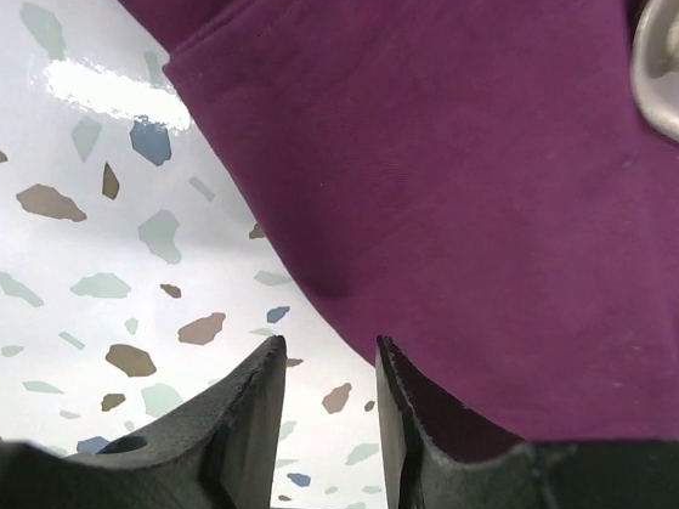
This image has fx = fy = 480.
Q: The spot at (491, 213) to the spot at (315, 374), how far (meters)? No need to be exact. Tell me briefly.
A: 0.11 metres
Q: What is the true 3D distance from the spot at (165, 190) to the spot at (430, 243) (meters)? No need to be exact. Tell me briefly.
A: roughly 0.10 metres
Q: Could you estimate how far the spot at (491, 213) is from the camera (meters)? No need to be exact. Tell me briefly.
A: Somewhere near 0.18 metres.
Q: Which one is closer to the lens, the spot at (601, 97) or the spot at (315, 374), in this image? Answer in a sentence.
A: The nearer one is the spot at (601, 97).
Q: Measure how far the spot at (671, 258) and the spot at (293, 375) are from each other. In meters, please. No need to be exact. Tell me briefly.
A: Straight line: 0.18 metres.
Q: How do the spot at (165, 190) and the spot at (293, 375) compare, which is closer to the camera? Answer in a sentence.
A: I'd say the spot at (165, 190).
